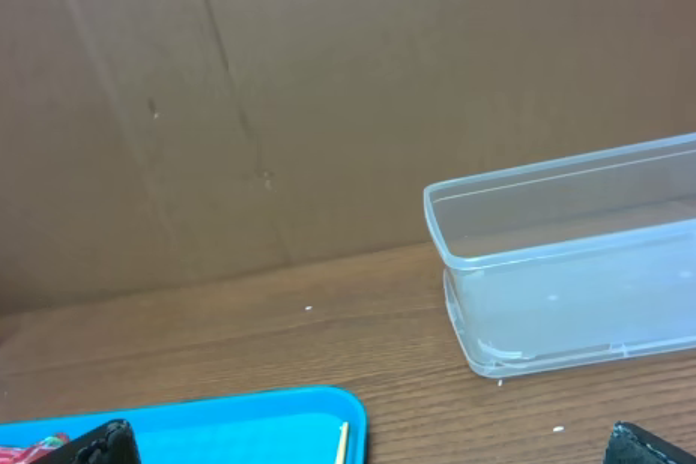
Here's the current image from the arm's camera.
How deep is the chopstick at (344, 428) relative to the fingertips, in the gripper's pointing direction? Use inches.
7.7

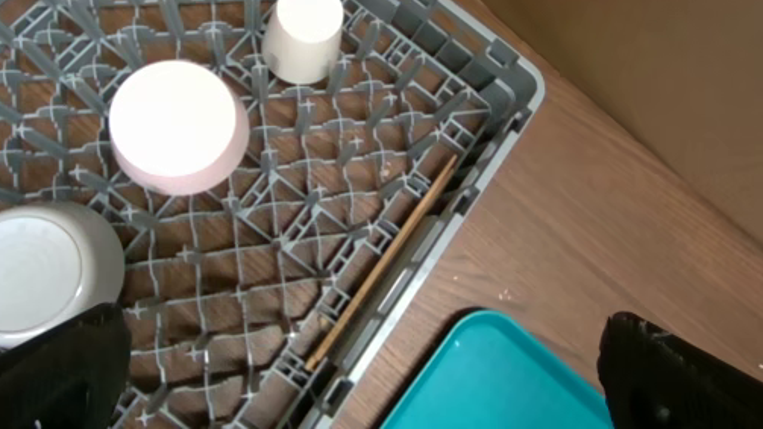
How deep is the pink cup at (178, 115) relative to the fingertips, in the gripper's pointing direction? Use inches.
11.9

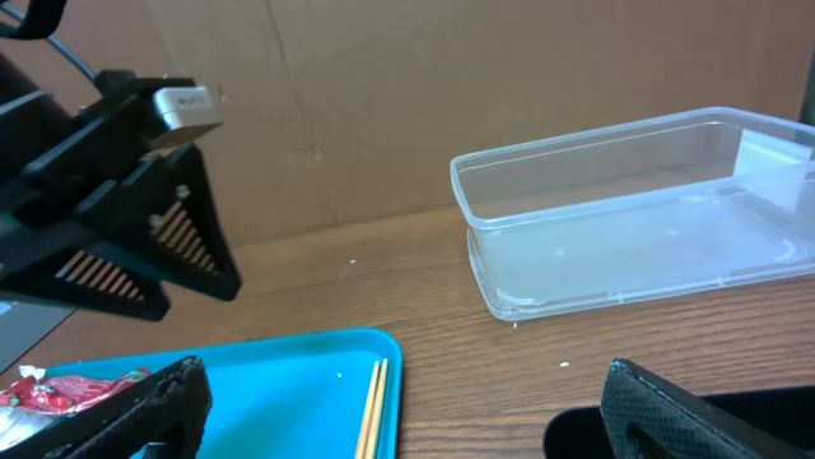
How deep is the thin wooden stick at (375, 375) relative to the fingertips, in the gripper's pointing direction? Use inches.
7.4

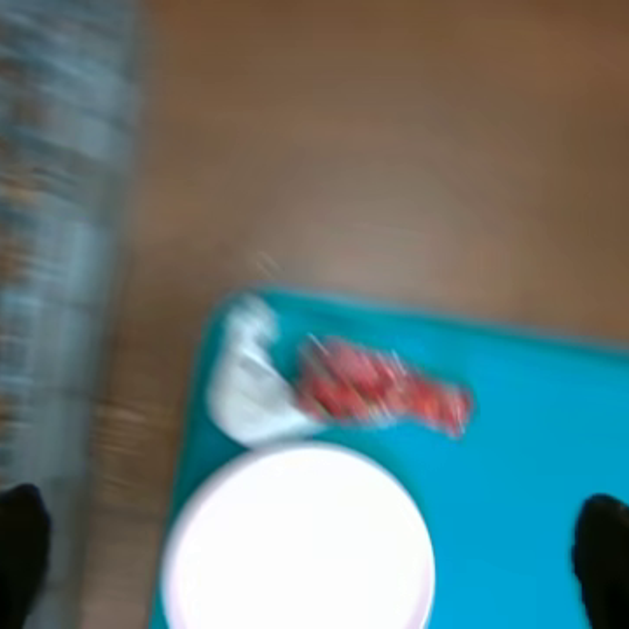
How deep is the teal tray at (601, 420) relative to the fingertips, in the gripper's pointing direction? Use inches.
11.6

